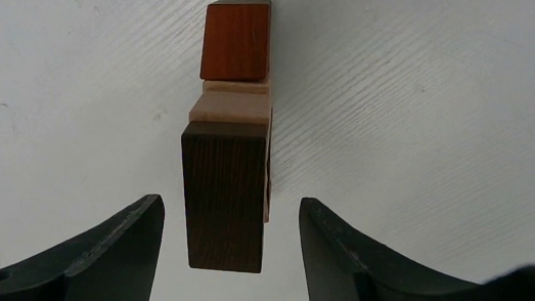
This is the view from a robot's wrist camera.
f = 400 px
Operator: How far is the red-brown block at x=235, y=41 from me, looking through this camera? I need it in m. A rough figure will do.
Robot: approximately 0.18 m
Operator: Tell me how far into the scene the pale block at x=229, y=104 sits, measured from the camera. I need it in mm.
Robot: approximately 159 mm
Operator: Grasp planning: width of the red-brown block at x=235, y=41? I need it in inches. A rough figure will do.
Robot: approximately 1 in
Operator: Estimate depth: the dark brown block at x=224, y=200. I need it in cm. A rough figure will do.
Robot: approximately 15 cm
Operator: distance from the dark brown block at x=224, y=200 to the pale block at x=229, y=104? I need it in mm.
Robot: approximately 38 mm
